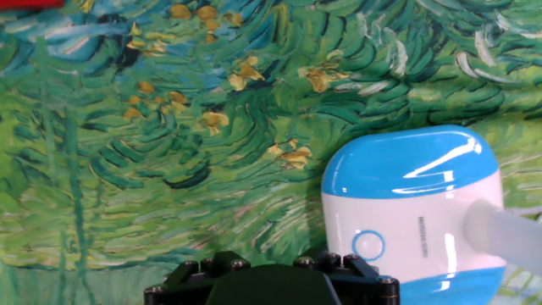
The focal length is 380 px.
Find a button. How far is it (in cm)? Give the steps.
Pixel: (367, 242)
Opposite edges: (355, 236), (382, 253)
Size in pixels = sqrt((382 - 355)**2 + (253 - 236)**2) = 32 px
Actual size ~ 2.7 cm
Depth = focal length * actual size / size in pixels = 380 * 2.7 / 32 = 32.1 cm
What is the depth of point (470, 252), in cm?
32.6
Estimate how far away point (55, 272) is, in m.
0.314
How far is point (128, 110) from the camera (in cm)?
30.9
